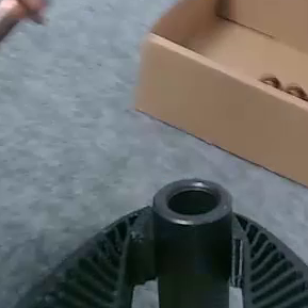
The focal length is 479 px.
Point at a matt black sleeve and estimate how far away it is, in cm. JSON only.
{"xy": [193, 255], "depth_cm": 11.7}
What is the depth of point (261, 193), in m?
0.345
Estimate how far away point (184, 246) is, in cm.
11.6
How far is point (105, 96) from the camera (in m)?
0.373
